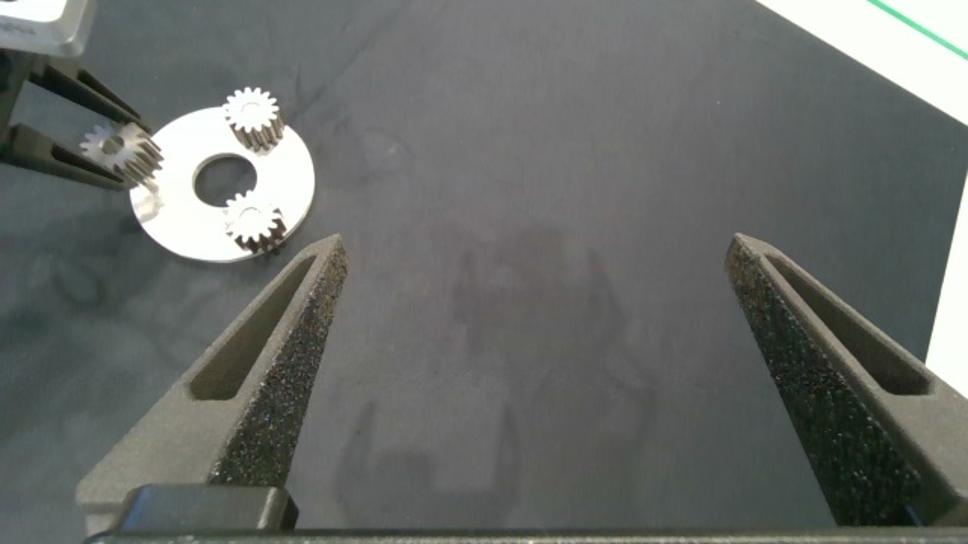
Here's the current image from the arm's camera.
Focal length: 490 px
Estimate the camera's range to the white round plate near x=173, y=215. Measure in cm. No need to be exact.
Along the camera's viewing axis, the white round plate near x=173, y=215 is 38 cm out.
